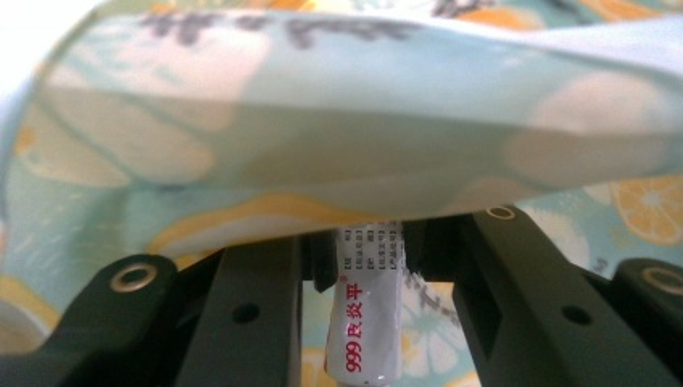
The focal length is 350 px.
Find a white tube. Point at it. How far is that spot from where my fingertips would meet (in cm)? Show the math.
Where the fingertips would meet: pixel (357, 178), depth ≈ 10.8 cm
White tube: pixel (363, 337), depth ≈ 9.2 cm
Forward = object depth - fingertip depth = 9.2 - 10.8 = -1.6 cm
Right of the fingertips ≈ 0.1 cm
Down from the fingertips ≈ 4.3 cm
Straight-line distance = √(forward² + right² + down²) = √((-1.6)² + 0.1² + 4.3²) = 4.6 cm
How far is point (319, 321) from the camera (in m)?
0.139
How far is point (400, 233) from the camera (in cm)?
9.4
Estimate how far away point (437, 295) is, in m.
0.149
